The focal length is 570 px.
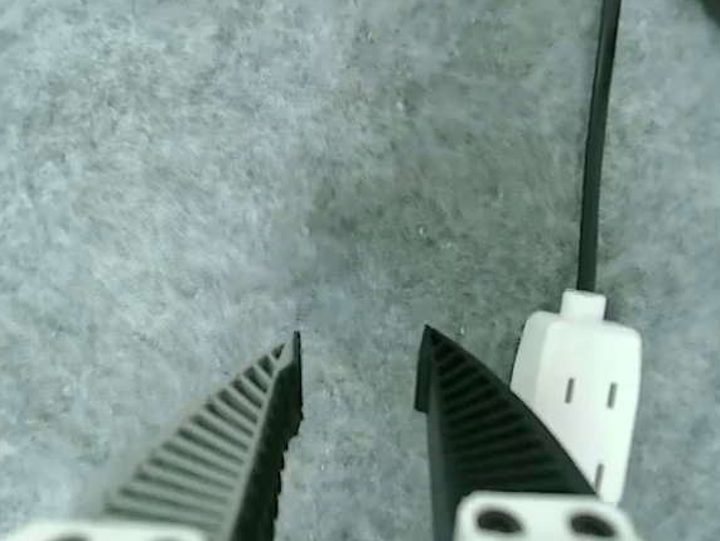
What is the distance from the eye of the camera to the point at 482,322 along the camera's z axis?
0.537 ft

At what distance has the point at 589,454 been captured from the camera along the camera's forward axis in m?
0.150

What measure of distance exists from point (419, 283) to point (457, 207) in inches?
0.93

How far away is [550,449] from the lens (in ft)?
0.310

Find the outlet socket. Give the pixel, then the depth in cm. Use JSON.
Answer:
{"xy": [580, 392], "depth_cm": 14.8}

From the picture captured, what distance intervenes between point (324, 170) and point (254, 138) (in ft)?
0.068

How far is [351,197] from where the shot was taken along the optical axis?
0.156 m

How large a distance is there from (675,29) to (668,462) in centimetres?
12.3

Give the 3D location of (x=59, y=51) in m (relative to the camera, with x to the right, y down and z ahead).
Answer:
(-0.078, -0.057, 0.147)

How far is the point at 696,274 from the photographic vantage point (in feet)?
0.527

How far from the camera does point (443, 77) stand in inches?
5.97

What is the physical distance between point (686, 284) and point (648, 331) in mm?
17

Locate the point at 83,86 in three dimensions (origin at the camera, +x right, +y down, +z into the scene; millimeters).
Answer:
(-72, -48, 149)

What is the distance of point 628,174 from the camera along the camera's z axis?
0.155 meters

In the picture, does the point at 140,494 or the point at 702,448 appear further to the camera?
the point at 702,448

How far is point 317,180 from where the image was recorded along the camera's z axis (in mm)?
155

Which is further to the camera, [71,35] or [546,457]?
[71,35]

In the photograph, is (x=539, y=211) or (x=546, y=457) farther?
(x=539, y=211)
